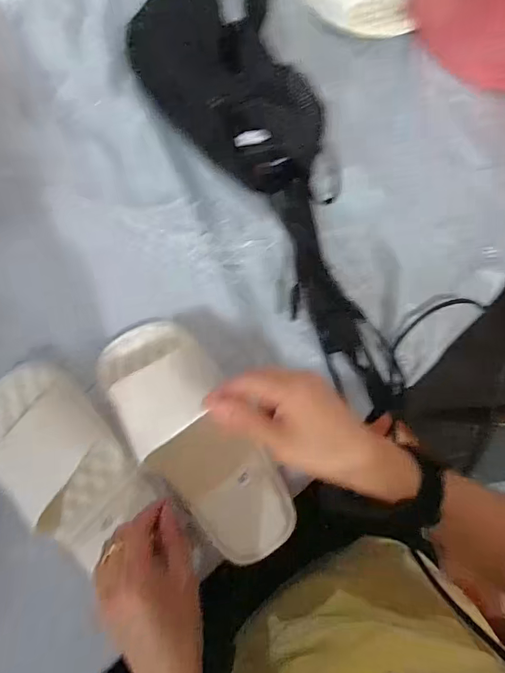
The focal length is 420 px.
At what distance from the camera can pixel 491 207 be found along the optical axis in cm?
46.0

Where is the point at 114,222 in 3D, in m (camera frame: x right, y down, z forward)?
(-0.142, -0.117, 0.437)

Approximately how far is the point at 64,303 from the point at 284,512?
0.289 metres

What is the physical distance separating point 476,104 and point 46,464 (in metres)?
0.585

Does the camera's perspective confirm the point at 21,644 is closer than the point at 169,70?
Yes

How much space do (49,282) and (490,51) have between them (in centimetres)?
52.1

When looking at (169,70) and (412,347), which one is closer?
(412,347)

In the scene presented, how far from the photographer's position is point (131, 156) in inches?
17.67

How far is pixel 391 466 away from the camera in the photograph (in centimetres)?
29.1

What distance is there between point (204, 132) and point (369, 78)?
198 mm

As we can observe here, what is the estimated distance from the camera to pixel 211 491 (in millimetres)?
376

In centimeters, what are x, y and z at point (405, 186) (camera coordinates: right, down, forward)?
(16.4, -16.0, 45.4)

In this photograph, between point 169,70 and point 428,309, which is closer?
point 428,309

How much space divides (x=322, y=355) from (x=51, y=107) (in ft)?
1.285

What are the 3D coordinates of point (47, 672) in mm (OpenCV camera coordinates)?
(-190, 311, 393)

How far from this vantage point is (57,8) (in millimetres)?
484

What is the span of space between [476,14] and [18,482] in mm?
632

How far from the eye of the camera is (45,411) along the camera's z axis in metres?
0.388

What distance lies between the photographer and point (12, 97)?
458mm

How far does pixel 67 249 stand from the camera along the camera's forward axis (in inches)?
17.01

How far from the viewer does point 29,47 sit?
472 millimetres
